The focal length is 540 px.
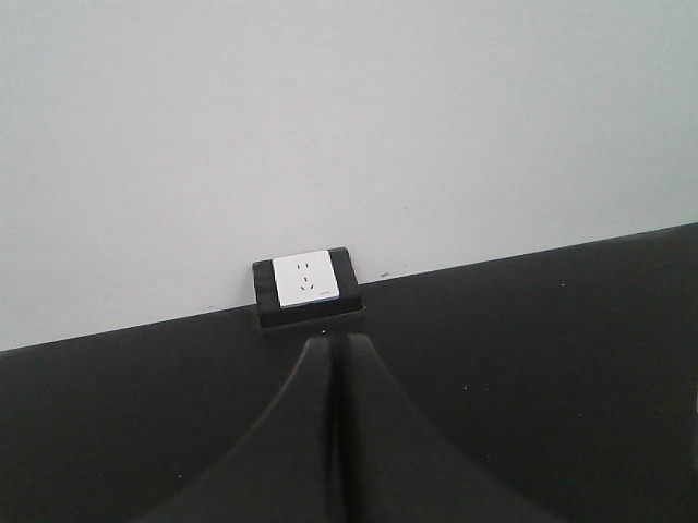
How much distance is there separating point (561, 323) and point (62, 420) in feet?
1.906

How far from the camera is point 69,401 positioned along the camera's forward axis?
61.2 cm

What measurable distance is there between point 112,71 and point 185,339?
1.180 feet

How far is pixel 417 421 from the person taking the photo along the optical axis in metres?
0.083

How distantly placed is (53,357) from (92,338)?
59 millimetres

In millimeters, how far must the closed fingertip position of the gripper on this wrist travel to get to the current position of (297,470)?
53

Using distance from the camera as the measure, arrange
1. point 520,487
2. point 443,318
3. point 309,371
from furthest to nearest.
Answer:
point 443,318 > point 520,487 > point 309,371

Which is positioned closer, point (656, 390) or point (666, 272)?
point (656, 390)

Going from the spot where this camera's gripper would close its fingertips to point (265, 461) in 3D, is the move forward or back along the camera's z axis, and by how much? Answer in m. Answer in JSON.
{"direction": "back", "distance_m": 0.050}

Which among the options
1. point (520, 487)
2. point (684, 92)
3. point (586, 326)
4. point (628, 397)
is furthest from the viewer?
point (684, 92)

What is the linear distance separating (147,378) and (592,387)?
0.493 m

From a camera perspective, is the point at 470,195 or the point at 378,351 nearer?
the point at 378,351

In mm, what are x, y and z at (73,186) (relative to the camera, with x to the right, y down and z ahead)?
(-349, -68, 714)

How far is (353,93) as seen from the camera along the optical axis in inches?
29.34

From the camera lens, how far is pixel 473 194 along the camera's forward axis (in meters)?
0.833

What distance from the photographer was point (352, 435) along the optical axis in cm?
9.1

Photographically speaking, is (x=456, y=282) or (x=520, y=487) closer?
(x=520, y=487)

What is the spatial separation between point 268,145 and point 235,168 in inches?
2.25

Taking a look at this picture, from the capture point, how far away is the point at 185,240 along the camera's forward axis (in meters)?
0.771

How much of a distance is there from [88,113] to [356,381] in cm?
69.9

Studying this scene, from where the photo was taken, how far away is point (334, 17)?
0.703 metres

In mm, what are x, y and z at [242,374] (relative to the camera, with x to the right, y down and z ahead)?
(-112, 160, 633)

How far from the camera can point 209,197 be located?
0.757 metres

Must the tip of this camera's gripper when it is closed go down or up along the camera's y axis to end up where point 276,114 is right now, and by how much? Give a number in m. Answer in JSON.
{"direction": "up", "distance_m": 0.199}

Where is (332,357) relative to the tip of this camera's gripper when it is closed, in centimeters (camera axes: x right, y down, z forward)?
(-0.1, -0.7, -1.7)

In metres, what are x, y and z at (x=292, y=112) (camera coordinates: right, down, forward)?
(-0.061, -0.173, 0.738)

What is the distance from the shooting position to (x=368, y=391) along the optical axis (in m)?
0.090
